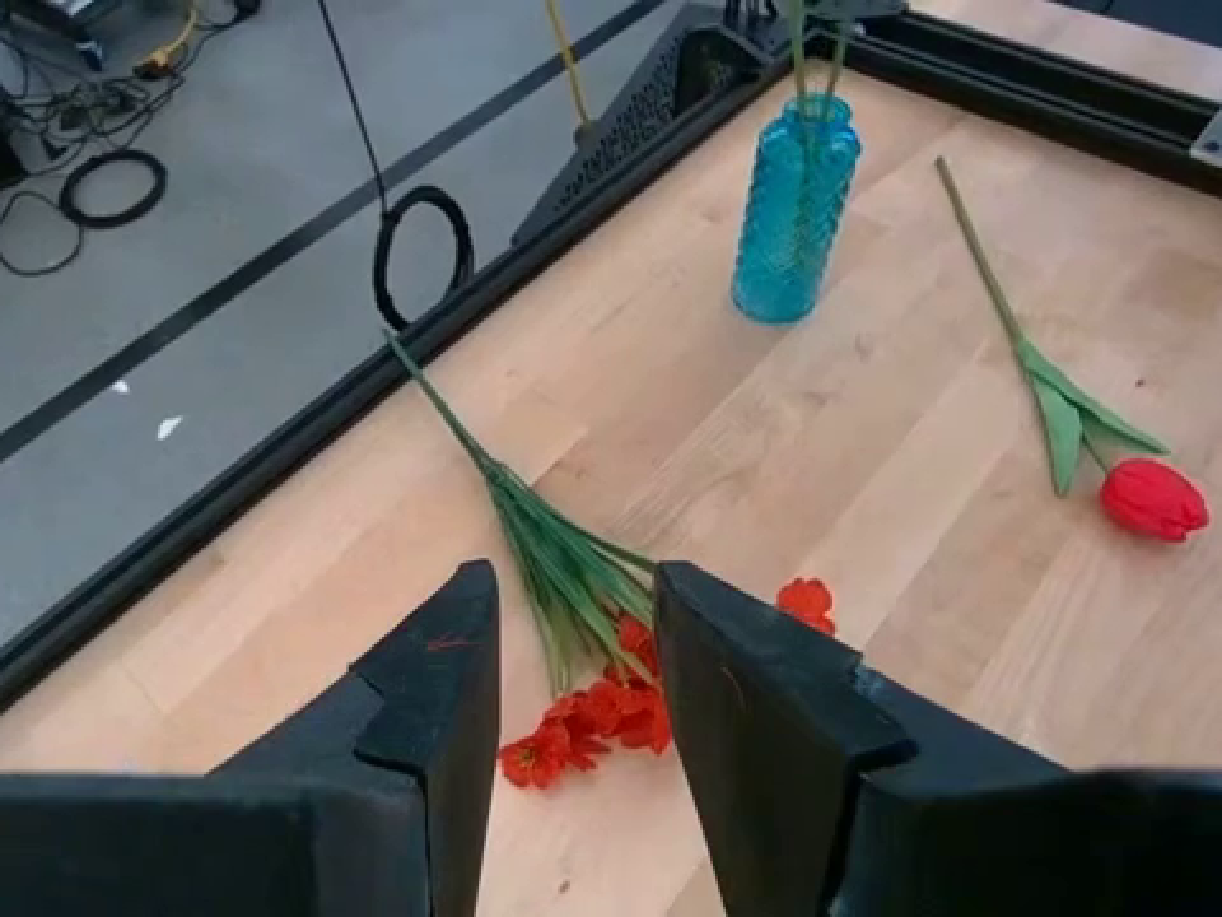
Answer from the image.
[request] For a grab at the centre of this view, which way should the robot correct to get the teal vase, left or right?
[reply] Right.
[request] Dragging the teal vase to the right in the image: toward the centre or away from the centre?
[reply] Away from the centre.
